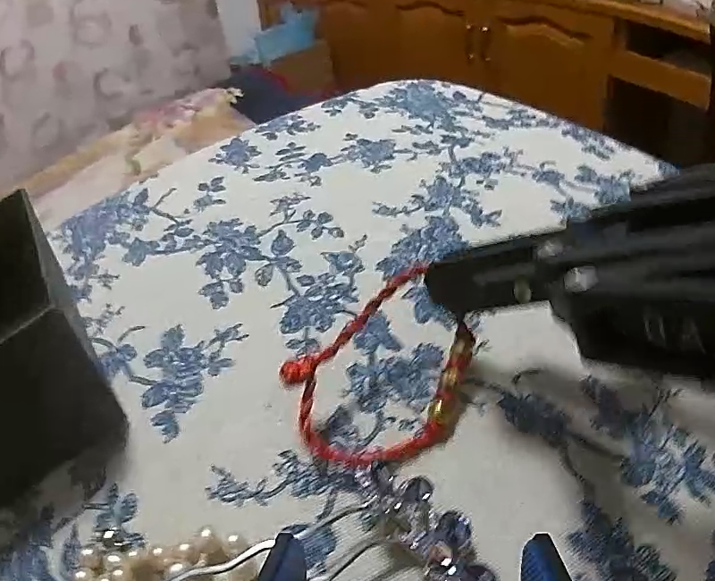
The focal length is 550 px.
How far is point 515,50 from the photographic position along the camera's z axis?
130.3 cm

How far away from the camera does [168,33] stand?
188.4cm

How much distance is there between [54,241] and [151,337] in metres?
0.136

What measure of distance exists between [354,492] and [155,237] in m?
0.188

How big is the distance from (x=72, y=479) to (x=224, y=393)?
0.064m

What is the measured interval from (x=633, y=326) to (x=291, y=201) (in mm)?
217

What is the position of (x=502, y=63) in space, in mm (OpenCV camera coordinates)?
(363, -623, 1350)

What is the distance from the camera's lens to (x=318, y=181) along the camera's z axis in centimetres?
30.0

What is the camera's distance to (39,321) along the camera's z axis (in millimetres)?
145

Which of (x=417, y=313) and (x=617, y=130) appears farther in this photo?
(x=617, y=130)

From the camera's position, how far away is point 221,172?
1.070 feet

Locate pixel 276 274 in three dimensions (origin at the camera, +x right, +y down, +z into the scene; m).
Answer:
(-0.035, -0.007, 0.237)

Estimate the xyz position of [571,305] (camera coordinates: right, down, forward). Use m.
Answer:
(0.042, 0.002, 0.103)

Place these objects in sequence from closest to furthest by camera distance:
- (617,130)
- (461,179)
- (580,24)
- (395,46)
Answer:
(461,179) < (580,24) < (617,130) < (395,46)

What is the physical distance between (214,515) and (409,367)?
81 millimetres

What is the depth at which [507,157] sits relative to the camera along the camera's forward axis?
30.3cm

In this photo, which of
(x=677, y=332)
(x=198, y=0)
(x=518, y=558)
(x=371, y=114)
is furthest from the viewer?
(x=198, y=0)

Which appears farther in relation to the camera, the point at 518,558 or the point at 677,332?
the point at 518,558

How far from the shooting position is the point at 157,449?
0.173 metres

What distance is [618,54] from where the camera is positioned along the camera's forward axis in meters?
1.086

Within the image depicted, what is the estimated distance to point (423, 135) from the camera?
0.334 metres

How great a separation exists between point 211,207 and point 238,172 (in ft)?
0.127

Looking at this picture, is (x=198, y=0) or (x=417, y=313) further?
(x=198, y=0)
